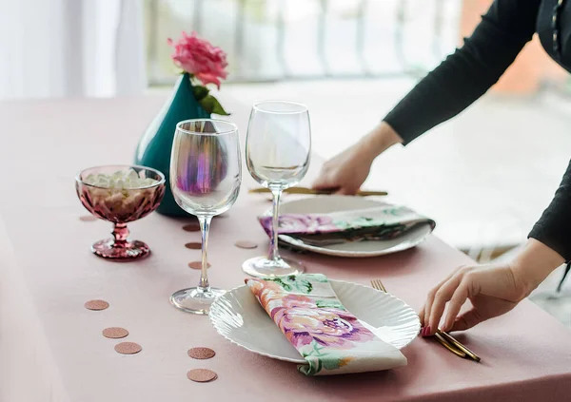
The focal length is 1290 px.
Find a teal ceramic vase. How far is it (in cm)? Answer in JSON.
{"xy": [164, 138], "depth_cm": 180.2}
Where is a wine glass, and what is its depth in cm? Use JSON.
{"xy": [205, 189], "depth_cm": 148.2}
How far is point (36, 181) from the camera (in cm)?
189.1
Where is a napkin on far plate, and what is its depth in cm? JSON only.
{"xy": [347, 225], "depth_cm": 175.2}
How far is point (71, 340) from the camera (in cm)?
142.0
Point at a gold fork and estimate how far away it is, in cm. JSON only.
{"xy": [440, 335], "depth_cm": 148.0}
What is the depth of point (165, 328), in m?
1.464
